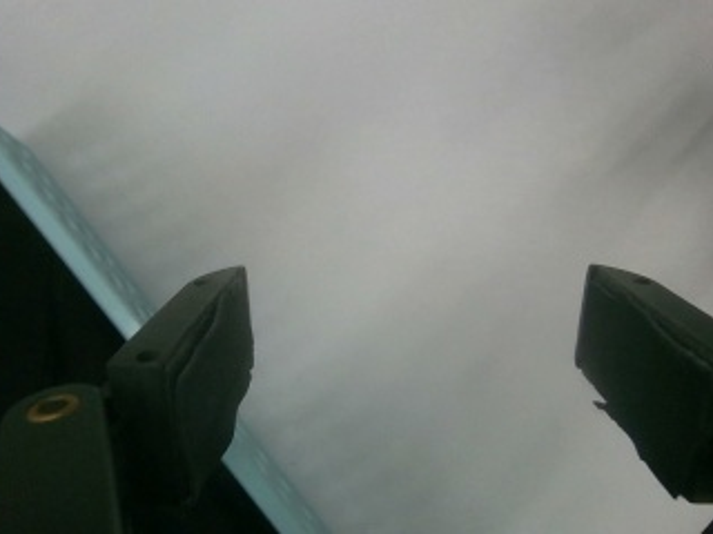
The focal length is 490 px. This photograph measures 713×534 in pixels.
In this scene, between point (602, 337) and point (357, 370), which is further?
point (357, 370)

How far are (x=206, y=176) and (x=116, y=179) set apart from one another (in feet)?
0.136

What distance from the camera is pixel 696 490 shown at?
0.227 feet

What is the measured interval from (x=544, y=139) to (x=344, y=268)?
0.441 feet

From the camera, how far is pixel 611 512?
23.7 centimetres

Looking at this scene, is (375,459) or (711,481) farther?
(375,459)

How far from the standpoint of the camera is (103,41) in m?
0.243

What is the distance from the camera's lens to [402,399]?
0.234 metres

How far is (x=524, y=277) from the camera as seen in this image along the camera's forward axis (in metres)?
0.252

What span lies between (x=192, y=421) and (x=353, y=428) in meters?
0.167

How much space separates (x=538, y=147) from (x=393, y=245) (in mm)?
100

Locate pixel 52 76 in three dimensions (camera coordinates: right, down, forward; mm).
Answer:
(-148, -93, 237)

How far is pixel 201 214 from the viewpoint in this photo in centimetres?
23.6

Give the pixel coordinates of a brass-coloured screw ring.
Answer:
(54, 408)

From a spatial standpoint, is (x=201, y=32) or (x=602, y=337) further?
(x=201, y=32)

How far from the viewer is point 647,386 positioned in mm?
77

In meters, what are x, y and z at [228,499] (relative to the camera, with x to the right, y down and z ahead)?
(-0.052, 0.095, 0.197)

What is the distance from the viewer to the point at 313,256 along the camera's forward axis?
0.240 m
